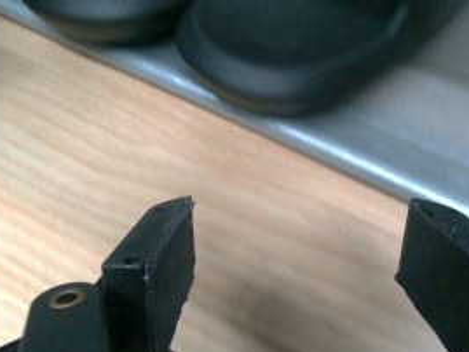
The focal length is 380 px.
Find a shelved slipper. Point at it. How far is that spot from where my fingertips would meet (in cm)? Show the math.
Where the fingertips would meet: at (290, 230), depth ≈ 11.2 cm
Shelved slipper: at (105, 21), depth ≈ 16.1 cm
Forward = object depth − fingertip depth = 16.1 − 11.2 = 4.9 cm
Right of the fingertips ≈ -7.5 cm
Down from the fingertips ≈ -8.7 cm
Distance = √(forward² + right² + down²) = √(4.9² + (-7.5)² + (-8.7)²) = 12.5 cm
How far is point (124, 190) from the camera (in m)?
0.155
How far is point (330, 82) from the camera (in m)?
0.148
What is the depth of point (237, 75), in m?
0.149
